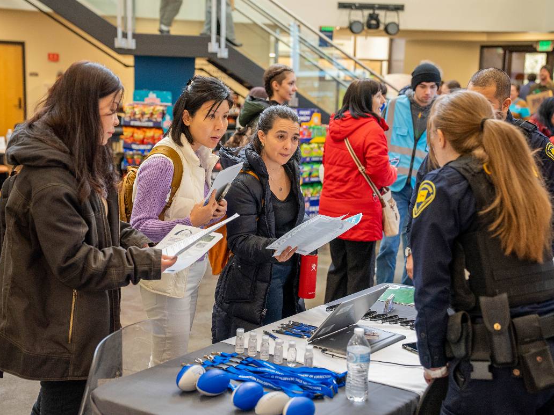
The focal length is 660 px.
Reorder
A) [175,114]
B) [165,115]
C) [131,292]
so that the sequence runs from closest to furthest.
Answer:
[175,114] → [131,292] → [165,115]

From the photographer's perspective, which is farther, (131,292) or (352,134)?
(131,292)

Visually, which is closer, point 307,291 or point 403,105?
point 307,291

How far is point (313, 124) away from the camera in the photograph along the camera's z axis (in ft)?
26.1

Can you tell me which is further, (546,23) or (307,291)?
(546,23)

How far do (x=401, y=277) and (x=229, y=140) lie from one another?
7.36ft

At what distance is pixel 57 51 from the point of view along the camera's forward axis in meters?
13.8

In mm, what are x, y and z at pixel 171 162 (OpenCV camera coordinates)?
(-430, -183, 2670)

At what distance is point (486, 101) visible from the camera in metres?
1.94

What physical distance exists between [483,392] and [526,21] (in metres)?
14.5

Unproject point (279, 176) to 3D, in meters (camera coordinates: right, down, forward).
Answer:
(0.01, -0.14, 3.03)

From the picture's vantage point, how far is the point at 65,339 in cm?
200

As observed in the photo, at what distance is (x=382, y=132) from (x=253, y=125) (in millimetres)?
921

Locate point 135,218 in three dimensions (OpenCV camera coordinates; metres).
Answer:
(-0.58, 0.05, 2.67)

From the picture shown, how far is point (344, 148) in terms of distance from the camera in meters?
4.46

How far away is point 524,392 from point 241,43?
794 centimetres

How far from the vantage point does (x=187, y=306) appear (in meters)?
2.74

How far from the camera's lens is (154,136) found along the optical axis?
304 inches

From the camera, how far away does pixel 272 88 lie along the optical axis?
502 centimetres

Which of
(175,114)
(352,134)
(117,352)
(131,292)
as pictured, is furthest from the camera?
(131,292)

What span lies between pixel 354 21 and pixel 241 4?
523cm

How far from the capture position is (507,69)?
16.7m

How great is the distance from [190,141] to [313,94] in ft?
22.0
